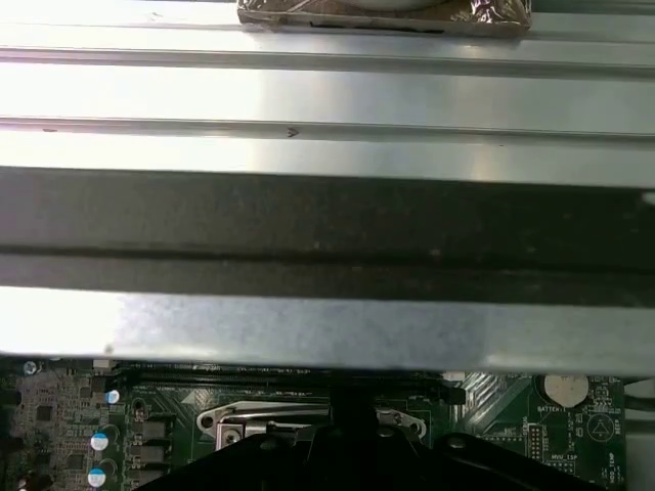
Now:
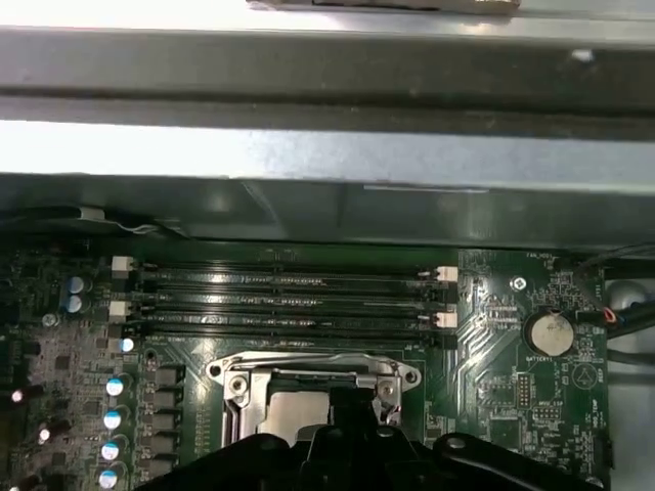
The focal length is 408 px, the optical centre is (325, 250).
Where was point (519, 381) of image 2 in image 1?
[530, 432]
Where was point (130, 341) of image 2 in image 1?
[116, 392]
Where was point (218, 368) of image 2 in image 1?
[210, 419]
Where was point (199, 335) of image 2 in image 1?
[189, 384]
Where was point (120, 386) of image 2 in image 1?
[105, 440]
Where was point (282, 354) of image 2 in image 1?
[279, 404]
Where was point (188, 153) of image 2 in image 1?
[140, 328]
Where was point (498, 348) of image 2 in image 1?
[508, 397]
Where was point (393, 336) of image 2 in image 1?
[396, 385]
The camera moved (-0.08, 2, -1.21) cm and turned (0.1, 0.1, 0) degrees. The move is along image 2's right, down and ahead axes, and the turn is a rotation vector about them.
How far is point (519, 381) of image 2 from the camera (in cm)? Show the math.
Match in image 1: (530, 432)
Lens distortion: small
Without the rotation = (530, 432) rotated by (-0.1, -0.1, 0) degrees = (529, 433)
Shift in y = 433 - 381 = 52 px
Pixels from centre = 433 - 250 = 183 px
Depth = (focal length * move down - pixels from centre * move ahead) / shift = (408 * 2 - 183 * (-1.21)) / 52 = (816 - (-221.43)) / 52 = 1037.43 / 52 = 20.0 cm
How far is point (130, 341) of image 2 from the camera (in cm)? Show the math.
Match in image 1: (116, 392)
Lens distortion: small
Without the rotation = (116, 392) rotated by (-0.1, -0.1, 0) degrees = (115, 393)
Shift in y = 393 - 341 = 52 px
Pixels from centre = 393 - 250 = 143 px
Depth = (focal length * move down - pixels from centre * move ahead) / shift = (408 * 2 - 143 * (-1.21)) / 52 = (816 - (-173.03)) / 52 = 989.03 / 52 = 19.0 cm
